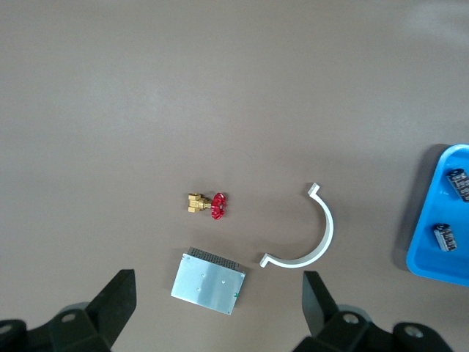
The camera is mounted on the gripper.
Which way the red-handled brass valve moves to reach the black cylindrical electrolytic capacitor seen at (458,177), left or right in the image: right.
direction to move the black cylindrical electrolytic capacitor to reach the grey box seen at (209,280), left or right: left
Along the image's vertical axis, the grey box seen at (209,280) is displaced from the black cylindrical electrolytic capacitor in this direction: down.
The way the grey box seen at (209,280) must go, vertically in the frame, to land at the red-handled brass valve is up.
